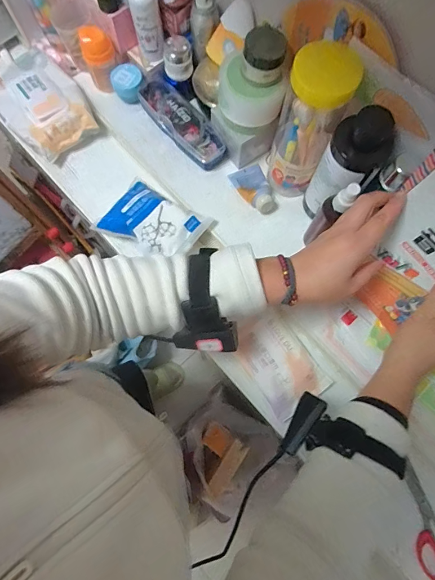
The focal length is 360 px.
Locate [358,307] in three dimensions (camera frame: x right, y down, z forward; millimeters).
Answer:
(199, 25, 513)

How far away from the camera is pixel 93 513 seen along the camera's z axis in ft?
0.663

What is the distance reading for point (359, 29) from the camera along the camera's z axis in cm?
37.3

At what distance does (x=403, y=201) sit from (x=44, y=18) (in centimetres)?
59.4

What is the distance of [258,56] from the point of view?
422mm

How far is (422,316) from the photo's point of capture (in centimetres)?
41.5

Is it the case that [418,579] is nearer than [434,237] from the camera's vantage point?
No

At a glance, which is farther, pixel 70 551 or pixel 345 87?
pixel 345 87

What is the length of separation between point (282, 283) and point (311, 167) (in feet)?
0.711

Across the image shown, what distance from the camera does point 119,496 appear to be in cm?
21.7

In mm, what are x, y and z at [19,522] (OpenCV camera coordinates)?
(-96, 113, 176)

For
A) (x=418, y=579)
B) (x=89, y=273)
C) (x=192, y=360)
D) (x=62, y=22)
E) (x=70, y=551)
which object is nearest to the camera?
(x=70, y=551)

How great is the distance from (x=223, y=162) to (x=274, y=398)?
14.28 inches

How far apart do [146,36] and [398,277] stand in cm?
49.2

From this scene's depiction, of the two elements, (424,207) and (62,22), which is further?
(62,22)

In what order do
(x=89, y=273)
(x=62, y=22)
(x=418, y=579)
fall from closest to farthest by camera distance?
(x=89, y=273) < (x=418, y=579) < (x=62, y=22)

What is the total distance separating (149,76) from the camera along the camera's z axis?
0.575m

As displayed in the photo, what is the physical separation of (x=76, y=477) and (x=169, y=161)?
48.3cm

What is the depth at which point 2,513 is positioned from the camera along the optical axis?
0.173m

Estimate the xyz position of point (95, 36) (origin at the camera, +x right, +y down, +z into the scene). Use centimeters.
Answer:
(-18.0, -37.4, 53.6)

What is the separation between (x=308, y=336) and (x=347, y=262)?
0.177 metres

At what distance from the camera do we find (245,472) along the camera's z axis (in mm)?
871

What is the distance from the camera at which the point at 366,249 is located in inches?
14.32
